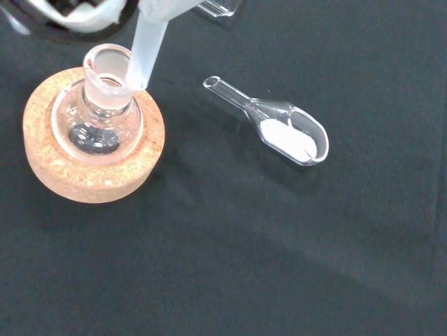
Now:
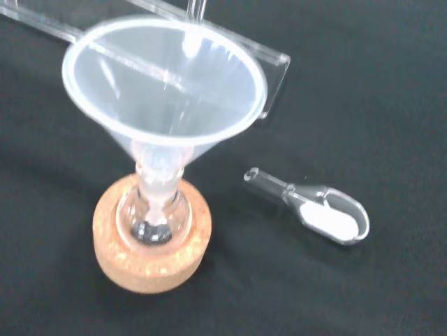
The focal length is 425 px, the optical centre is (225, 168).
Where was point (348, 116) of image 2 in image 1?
[320, 27]
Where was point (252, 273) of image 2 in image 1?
[204, 189]
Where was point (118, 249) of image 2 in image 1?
[54, 154]
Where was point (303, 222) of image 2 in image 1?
[263, 139]
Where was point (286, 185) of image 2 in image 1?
[248, 99]
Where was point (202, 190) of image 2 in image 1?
[156, 95]
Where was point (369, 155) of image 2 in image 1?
[337, 73]
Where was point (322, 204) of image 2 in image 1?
[284, 122]
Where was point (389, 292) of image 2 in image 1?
[338, 215]
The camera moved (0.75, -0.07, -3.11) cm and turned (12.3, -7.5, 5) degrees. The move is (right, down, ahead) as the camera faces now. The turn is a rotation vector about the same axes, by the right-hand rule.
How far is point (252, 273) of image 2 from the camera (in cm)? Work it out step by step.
In image 1: (204, 189)
Lens distortion: small
With the camera's turn undone = (204, 189) rotated by (-12.3, 7.5, -5) degrees = (266, 282)
Parallax in x = 266 - 252 = 14 px
Pixels from centre = 266 - 225 = 41 px
Depth = (focal length * move right - pixels from centre * move ahead) / parallax = (425 * 0.75 - 41 * (-3.11)) / 14 = (318.75 - (-127.51)) / 14 = 446.26 / 14 = 31.9 cm
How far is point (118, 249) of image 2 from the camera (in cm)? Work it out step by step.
In image 1: (54, 154)
Lens distortion: small
With the camera's turn undone = (54, 154) rotated by (-12.3, 7.5, -5) degrees = (117, 257)
Parallax in y = 257 - 249 = 8 px, too small to triangulate
Depth by eye ≈ 26.9 cm
